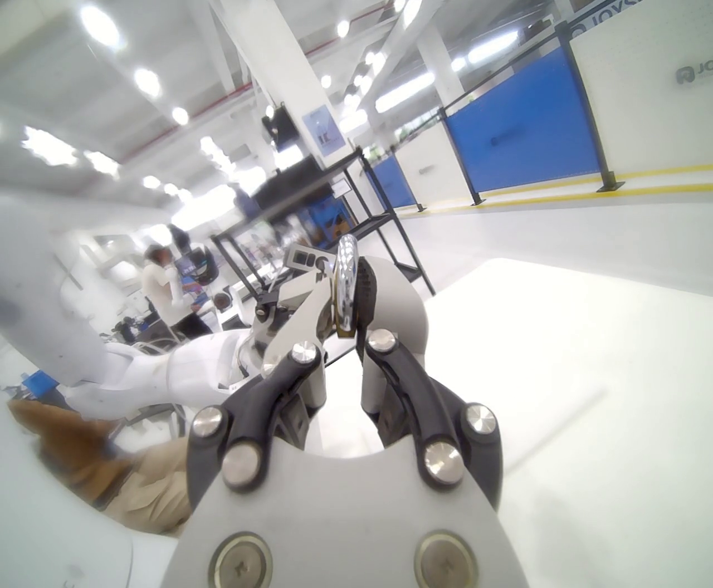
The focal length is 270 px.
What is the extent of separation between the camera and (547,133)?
2.060m

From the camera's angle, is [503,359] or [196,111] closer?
[503,359]

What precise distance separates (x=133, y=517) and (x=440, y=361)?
0.883 m

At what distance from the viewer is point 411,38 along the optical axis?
170.39 inches

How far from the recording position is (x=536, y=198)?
7.745ft

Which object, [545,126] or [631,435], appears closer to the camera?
[631,435]

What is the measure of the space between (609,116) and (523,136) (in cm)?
69.6

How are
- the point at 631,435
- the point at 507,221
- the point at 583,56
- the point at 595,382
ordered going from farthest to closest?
the point at 507,221
the point at 583,56
the point at 595,382
the point at 631,435

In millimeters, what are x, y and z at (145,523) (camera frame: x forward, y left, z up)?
(632, 526, -613)

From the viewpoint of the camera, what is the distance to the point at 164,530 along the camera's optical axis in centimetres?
63.5

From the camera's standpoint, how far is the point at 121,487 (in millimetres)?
752

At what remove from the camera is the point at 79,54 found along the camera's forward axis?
2.390 m

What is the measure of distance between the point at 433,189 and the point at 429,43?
9.579ft

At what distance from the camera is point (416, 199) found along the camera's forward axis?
4.518 meters

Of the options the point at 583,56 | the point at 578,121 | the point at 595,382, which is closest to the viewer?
the point at 595,382

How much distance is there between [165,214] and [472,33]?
7068 millimetres

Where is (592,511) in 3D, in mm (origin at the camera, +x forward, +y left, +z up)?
(224, -229, -213)

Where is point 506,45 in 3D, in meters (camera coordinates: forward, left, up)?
(4.330, -2.744, 4.192)

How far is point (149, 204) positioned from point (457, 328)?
6.716 m

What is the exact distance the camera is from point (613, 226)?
148.9 cm

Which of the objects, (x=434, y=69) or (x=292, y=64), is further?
(x=434, y=69)

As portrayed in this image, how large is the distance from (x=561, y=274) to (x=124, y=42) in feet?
14.046

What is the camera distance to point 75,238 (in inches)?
169.04
